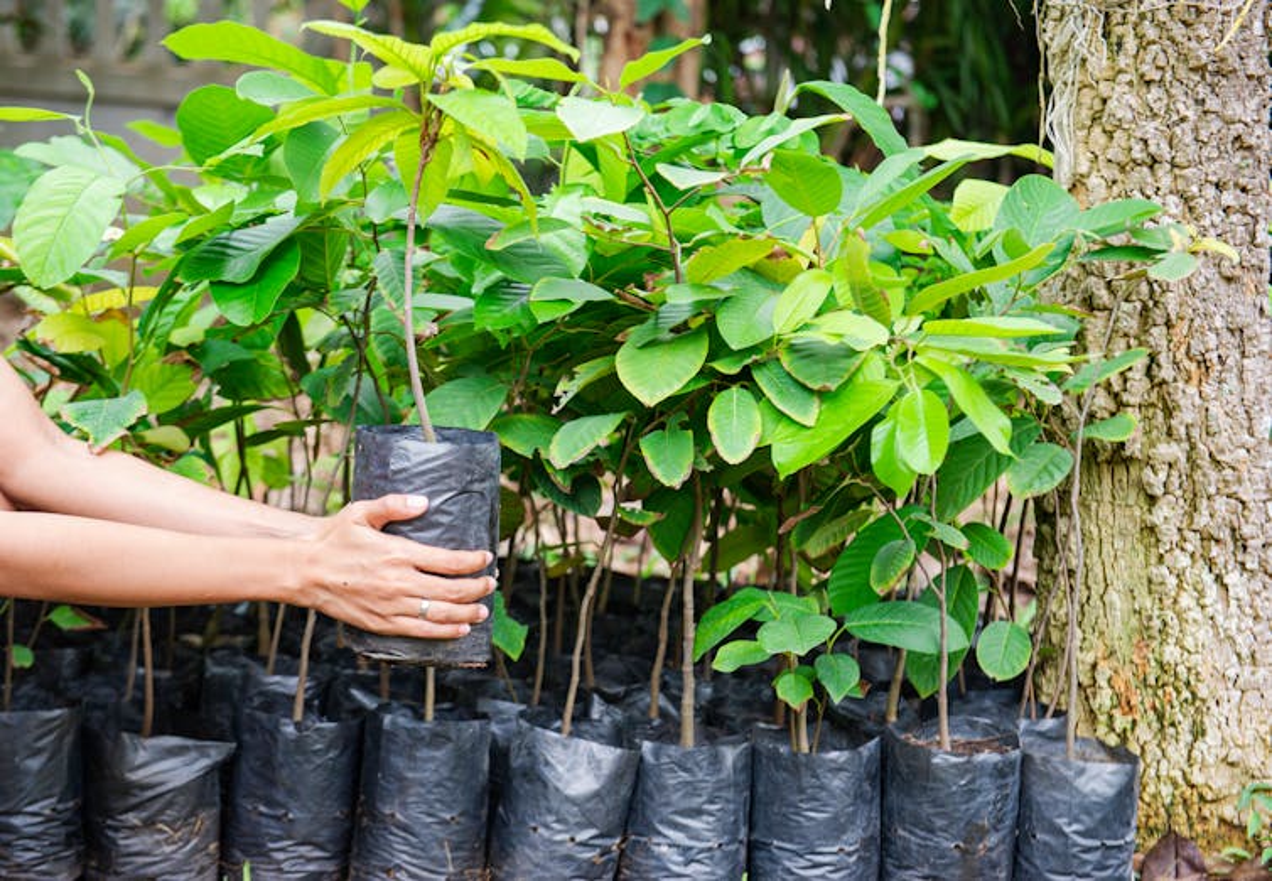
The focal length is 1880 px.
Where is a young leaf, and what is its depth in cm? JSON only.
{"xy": [63, 221], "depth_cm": 171.5}
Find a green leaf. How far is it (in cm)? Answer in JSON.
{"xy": [253, 53], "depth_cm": 161.9}
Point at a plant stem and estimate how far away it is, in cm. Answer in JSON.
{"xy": [409, 274], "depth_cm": 155.0}
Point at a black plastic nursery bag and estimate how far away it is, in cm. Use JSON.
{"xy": [439, 525], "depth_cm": 155.7}
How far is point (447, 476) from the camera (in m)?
1.56
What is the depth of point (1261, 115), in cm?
196.0
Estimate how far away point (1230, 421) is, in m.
1.95
